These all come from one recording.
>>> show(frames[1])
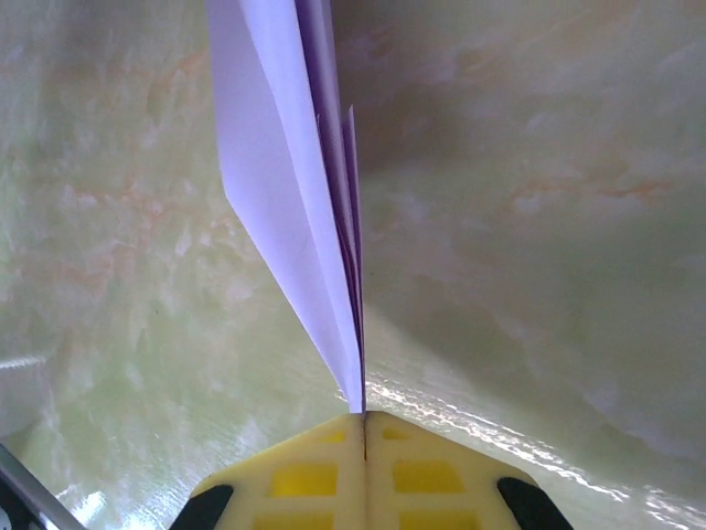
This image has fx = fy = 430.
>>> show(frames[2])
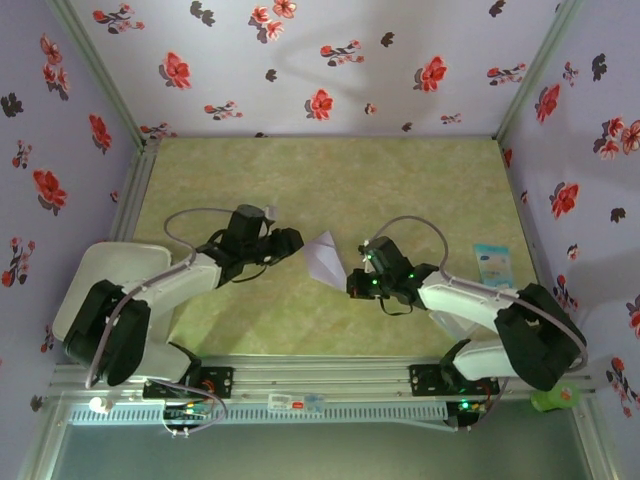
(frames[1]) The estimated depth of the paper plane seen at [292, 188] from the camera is 15.2cm.
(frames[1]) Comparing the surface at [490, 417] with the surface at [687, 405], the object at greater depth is the surface at [490, 417].
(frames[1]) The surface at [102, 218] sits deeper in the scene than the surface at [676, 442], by 12.5cm.
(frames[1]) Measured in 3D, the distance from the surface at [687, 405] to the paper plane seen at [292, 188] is 12.6cm.
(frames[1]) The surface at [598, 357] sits 10.3cm from the camera.
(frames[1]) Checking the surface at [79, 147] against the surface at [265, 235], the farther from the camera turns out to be the surface at [79, 147].
